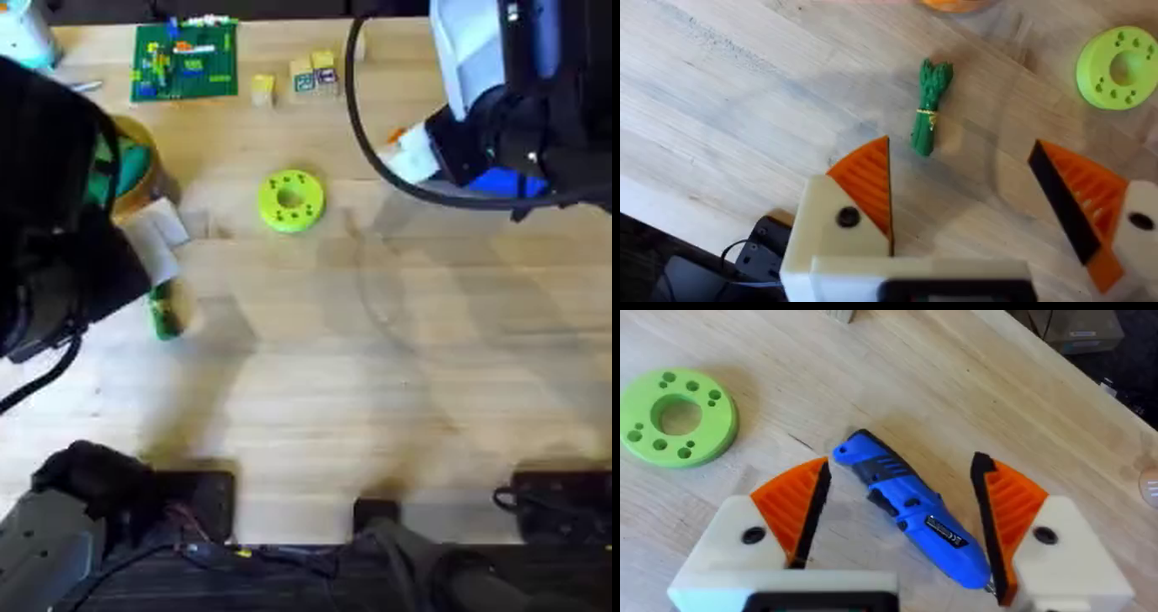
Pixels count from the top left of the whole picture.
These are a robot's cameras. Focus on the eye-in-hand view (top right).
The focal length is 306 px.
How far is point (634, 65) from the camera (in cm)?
32.2
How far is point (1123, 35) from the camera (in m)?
0.337
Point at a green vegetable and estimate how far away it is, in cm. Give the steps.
Position in the image: (929, 107)
Edge pixels: (922, 155), (937, 64)
Apparent size = √((937 − 922)² + (155 − 64)²) = 92 px
Physical size ≈ 10.0 cm
Distance from the camera = focal length × physical size ÷ apparent size = 306 × 10.0 ÷ 92 = 33.3 cm
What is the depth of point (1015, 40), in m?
0.352
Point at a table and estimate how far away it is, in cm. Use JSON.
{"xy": [729, 101], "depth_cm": 33.3}
